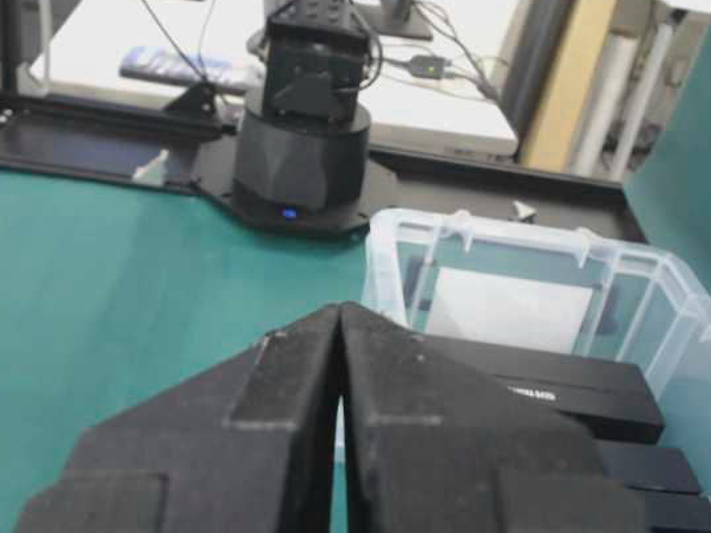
Prompt: what is distance of the case located at 693,320 to the camera
(Unit: cm) No need to be exact. Number only.
Response: 47

Prompt: the point at 157,73 vs the point at 122,357, which is further away
Response: point at 157,73

Prompt: Range to the point at 242,438 (cm)? No need to be exact. Number only.
Response: 9

